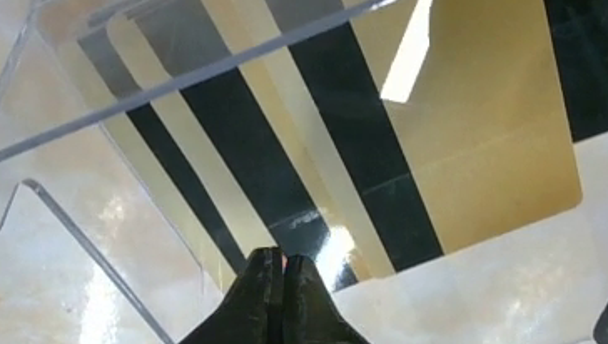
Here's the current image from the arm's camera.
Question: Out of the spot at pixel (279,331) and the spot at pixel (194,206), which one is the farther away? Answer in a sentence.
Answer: From the camera's viewpoint, the farther of the spot at pixel (279,331) and the spot at pixel (194,206) is the spot at pixel (194,206).

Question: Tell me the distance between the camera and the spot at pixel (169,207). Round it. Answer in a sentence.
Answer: From the look of it, the spot at pixel (169,207) is 17 cm from the camera.

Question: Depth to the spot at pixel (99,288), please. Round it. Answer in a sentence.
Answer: The camera is separated from the spot at pixel (99,288) by 21 cm.

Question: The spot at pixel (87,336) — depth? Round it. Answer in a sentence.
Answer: The spot at pixel (87,336) is at a depth of 22 cm.

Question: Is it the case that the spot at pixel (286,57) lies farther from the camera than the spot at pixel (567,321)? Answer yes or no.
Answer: no

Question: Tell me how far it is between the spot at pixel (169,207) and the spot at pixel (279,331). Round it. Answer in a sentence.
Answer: As the crow flies, the spot at pixel (169,207) to the spot at pixel (279,331) is 7 cm.

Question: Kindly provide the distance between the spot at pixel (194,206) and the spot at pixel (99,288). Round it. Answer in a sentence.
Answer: The real-world distance between the spot at pixel (194,206) and the spot at pixel (99,288) is approximately 6 cm.

